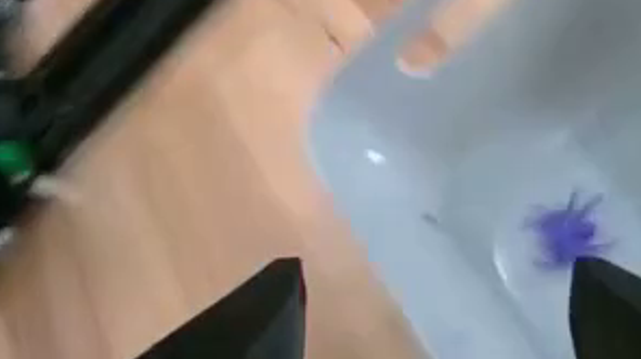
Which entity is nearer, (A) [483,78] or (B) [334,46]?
(A) [483,78]

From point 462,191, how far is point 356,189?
65 mm

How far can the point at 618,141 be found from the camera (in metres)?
0.240

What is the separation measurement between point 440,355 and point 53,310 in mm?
299

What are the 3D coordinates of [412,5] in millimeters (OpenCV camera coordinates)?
(30, -55, 219)

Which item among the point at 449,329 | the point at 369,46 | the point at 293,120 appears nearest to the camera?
the point at 449,329

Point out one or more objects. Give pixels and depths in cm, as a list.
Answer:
- grey bin (390, 148): 24.1 cm

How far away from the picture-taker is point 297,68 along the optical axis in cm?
36.0

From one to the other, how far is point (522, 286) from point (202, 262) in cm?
16.9

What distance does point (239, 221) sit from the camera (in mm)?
347

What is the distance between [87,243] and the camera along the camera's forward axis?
0.412 m

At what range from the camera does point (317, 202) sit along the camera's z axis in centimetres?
32.2

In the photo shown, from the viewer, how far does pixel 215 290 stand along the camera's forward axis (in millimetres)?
340

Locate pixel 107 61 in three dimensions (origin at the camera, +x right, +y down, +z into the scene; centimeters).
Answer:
(-13.1, -7.4, 44.7)

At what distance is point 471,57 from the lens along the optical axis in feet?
0.773

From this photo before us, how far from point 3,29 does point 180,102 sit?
20.7cm

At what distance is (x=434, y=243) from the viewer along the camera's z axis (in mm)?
241

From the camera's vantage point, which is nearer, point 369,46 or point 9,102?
point 369,46
